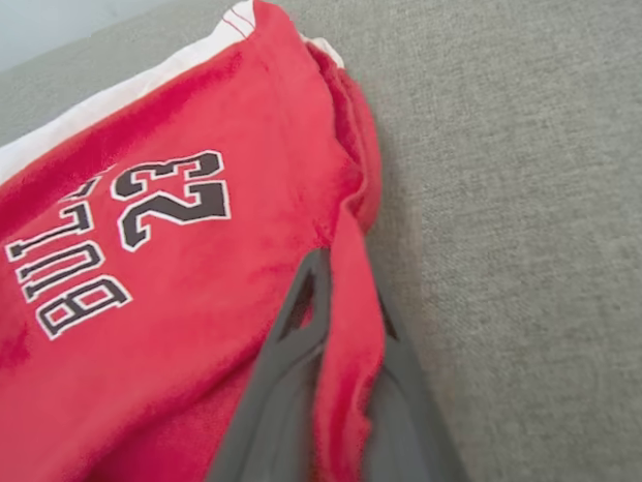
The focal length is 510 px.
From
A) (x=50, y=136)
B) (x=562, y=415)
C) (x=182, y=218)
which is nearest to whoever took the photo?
(x=562, y=415)

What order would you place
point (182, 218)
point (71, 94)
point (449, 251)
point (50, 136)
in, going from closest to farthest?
point (449, 251) < point (182, 218) < point (50, 136) < point (71, 94)

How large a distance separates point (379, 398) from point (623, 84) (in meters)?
0.116

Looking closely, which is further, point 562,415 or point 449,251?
point 449,251

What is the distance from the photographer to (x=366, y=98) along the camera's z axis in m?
0.168

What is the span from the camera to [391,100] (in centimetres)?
16.3

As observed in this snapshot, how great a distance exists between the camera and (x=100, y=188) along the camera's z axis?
16.8cm

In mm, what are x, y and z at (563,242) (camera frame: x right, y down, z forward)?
(58, 0, 116)

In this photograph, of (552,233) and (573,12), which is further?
(573,12)

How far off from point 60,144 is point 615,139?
0.581 feet

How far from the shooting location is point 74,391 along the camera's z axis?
0.130m

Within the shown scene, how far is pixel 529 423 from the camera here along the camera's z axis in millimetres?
100

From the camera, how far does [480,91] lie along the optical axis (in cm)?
15.0

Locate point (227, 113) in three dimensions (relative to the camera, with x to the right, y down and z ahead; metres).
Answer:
(-0.031, -0.044, 0.176)

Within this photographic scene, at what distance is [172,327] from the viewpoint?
5.10 inches

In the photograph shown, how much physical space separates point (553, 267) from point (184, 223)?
0.100 m

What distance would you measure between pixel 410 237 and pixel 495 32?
0.261ft

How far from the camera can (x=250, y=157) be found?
0.158 metres

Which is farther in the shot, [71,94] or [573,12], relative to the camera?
[71,94]

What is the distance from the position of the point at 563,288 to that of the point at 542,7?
0.328 ft

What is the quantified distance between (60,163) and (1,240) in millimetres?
32

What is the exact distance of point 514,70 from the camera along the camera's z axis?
0.489ft

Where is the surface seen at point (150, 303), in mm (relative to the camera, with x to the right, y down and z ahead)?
(-45, 16, 136)
